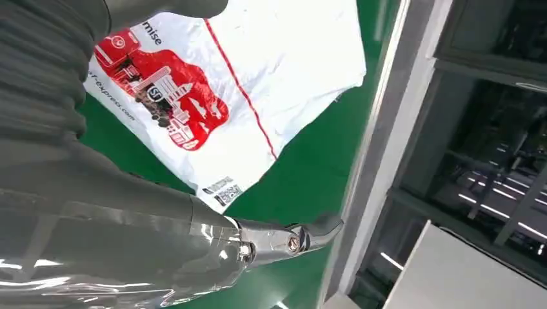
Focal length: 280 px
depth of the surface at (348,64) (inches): 17
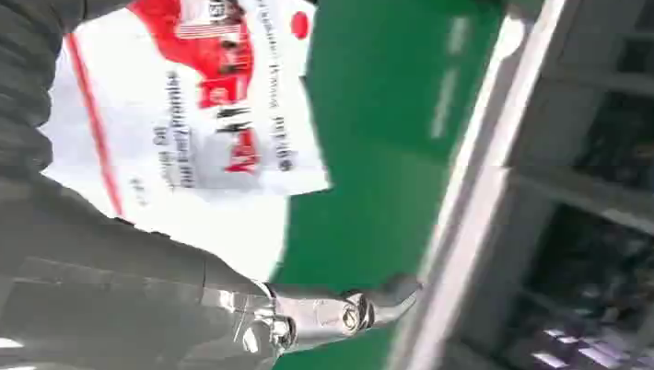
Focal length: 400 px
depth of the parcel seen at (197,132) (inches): 9
